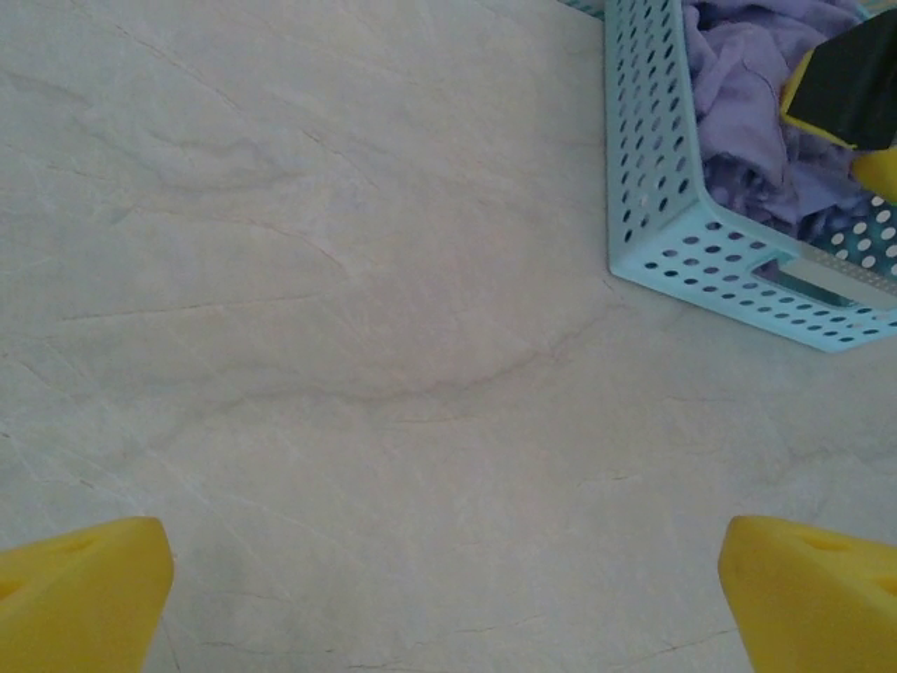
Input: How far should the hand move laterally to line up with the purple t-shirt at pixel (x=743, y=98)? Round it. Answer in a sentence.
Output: The left/right gap between the gripper fingers and the purple t-shirt at pixel (x=743, y=98) measures 16 centimetres to the right.
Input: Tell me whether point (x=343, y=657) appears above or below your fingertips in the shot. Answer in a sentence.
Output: In the shot, point (x=343, y=657) is below the fingertips.
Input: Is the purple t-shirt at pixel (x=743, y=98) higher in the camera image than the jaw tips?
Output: Yes.
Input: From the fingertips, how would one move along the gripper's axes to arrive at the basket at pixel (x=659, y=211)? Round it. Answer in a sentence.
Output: The move that takes the tool tip to the basket at pixel (x=659, y=211), in its own frame, is 12 centimetres to the right, 1 centimetre up and 22 centimetres forward.
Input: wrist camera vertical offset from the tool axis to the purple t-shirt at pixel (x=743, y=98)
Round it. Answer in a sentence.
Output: The vertical component of the purple t-shirt at pixel (x=743, y=98)'s offset from the gripper axis, in the wrist image, is 6 centimetres up.
